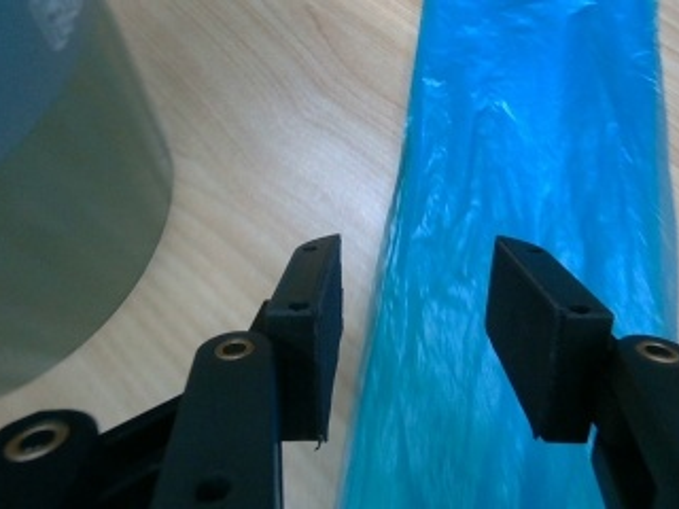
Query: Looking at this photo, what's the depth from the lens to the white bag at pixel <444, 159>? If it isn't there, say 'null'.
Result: null
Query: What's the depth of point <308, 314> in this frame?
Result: 2.9 inches
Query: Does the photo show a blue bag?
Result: yes
